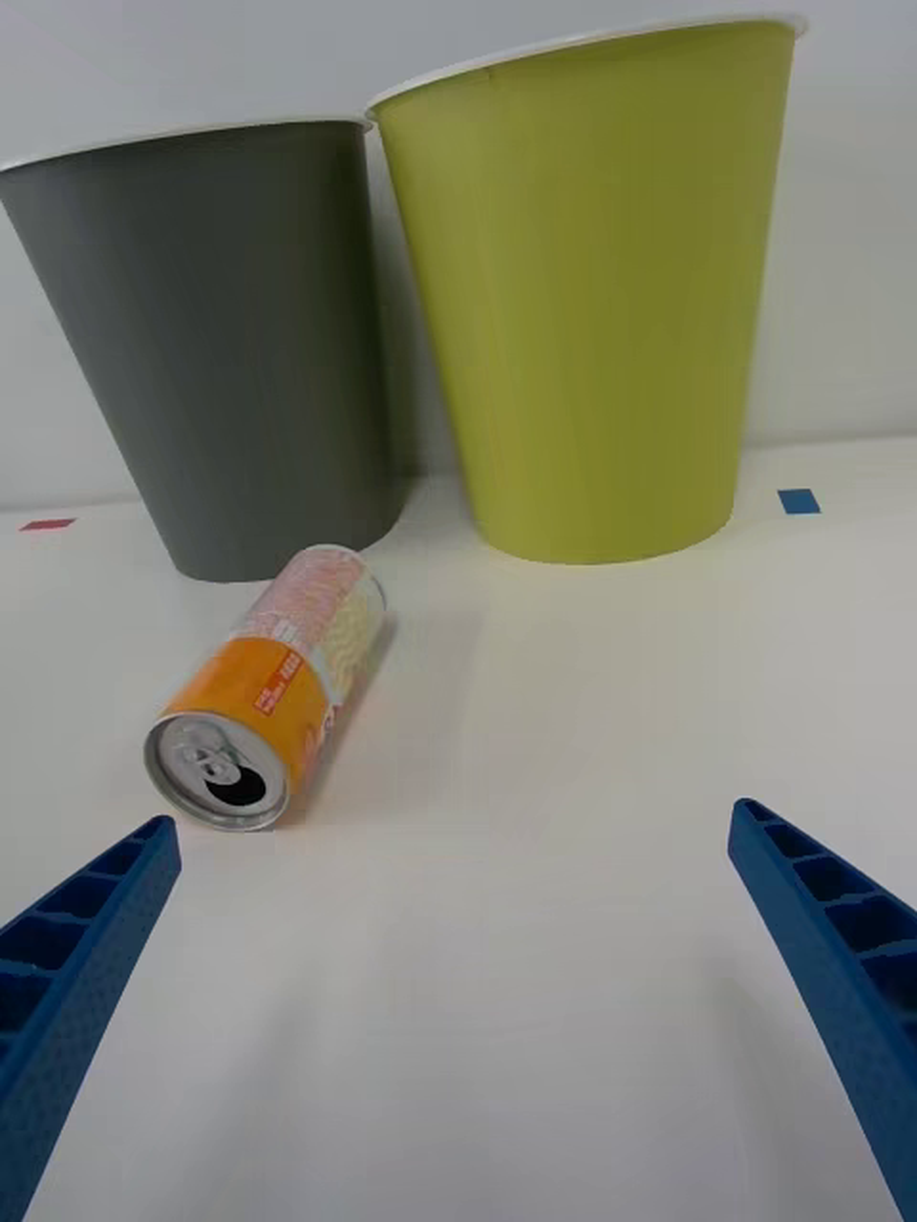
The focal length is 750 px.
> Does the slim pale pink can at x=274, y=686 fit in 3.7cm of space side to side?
nope
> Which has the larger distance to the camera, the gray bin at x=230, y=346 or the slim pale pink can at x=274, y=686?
gray bin
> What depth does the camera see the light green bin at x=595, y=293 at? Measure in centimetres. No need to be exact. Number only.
33
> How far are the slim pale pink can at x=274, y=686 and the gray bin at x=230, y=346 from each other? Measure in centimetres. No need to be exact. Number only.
21
